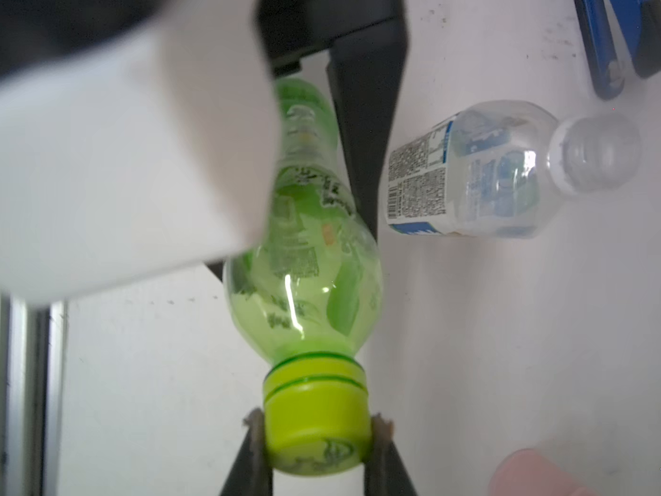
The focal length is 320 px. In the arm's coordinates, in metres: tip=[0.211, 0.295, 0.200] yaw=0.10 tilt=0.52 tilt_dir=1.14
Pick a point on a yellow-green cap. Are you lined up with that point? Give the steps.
Yellow-green cap: pixel (315, 388)
Where the gripper would land: (319, 434)
Offset right in the image ~ -0.004 m
Offset up in the image ~ 0.018 m
Image right, in the arm's axes = (cos(yaw), sin(yaw)) = (cos(0.10), sin(0.10)) = (0.995, 0.100)
Image up, in the arm's axes = (-sin(yaw), cos(yaw)) = (-0.100, 0.995)
Move = offset right * image right + offset up * image up = -0.004 * (0.995, 0.100) + 0.018 * (-0.100, 0.995) = (-0.006, 0.018) m
Target = tip + move = (0.211, 0.295) + (-0.006, 0.018) = (0.205, 0.313) m
Length of the move = sqrt((-0.006)**2 + 0.018**2) = 0.019 m
Lined up (within 0.02 m)? 0.019 < 0.02, so yes
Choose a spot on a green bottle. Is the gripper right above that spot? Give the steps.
Green bottle: pixel (302, 285)
Where the gripper would land: (319, 434)
Offset right in the image ~ -0.005 m
Offset up in the image ~ 0.042 m
Image right, in the arm's axes = (cos(yaw), sin(yaw)) = (cos(0.10), sin(0.10)) = (0.995, 0.100)
Image up, in the arm's axes = (-sin(yaw), cos(yaw)) = (-0.100, 0.995)
Move = offset right * image right + offset up * image up = -0.005 * (0.995, 0.100) + 0.042 * (-0.100, 0.995) = (-0.009, 0.041) m
Target = tip + move = (0.211, 0.295) + (-0.009, 0.041) = (0.202, 0.336) m
Length of the move = sqrt((-0.009)**2 + 0.041**2) = 0.042 m
Lined up (within 0.02 m)? 0.042 >= 0.02, so no
